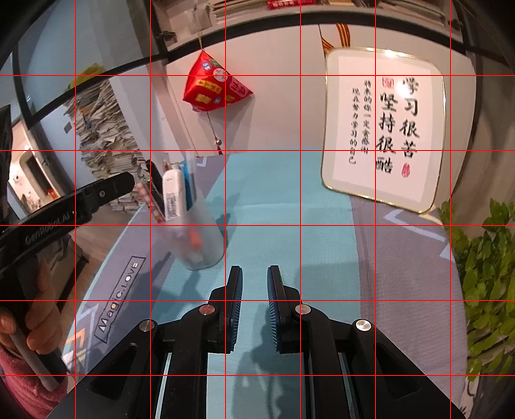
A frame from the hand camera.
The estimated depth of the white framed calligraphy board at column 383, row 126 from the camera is 22 cm.
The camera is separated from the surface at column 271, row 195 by 33 cm.
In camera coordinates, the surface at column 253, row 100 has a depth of 54 cm.
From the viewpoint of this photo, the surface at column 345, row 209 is 27 cm away.
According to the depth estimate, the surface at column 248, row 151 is 69 cm from the camera.
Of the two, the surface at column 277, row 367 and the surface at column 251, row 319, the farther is the surface at column 251, row 319.
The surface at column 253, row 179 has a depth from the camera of 37 cm.
